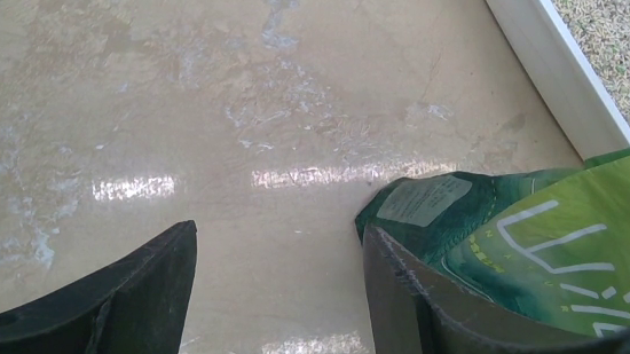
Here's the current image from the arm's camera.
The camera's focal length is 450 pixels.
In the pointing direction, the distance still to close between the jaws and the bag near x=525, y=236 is 2.1 centimetres.
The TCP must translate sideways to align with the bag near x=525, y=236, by 10.3 centimetres to the right.
